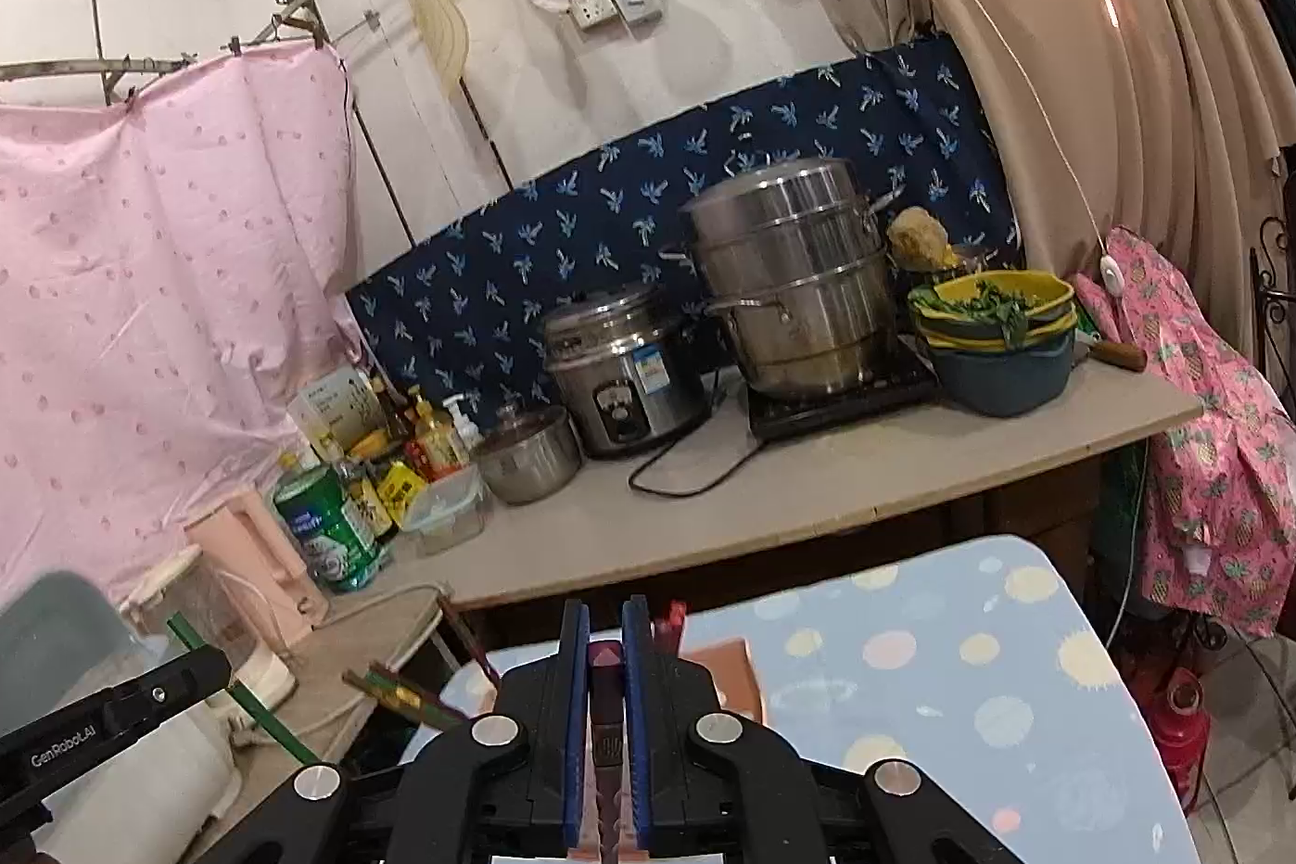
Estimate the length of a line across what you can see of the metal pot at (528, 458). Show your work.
True span ≈ 17.3 cm
Opposite edges: (478, 467), (574, 435)
Apparent span = sqrt((574 - 478)^2 + (467 - 435)^2) = 101 px
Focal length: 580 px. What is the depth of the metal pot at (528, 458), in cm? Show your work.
Depth = focal length * true span / apparent span = 580 * 17.3 / 101 = 99.3 cm
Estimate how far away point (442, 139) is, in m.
1.128
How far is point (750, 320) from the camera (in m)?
0.754
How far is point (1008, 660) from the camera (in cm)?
35.9
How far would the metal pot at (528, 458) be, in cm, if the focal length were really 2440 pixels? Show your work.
Depth = focal length * true span / apparent span = 2440 * 17.3 / 101 = 417.9 cm
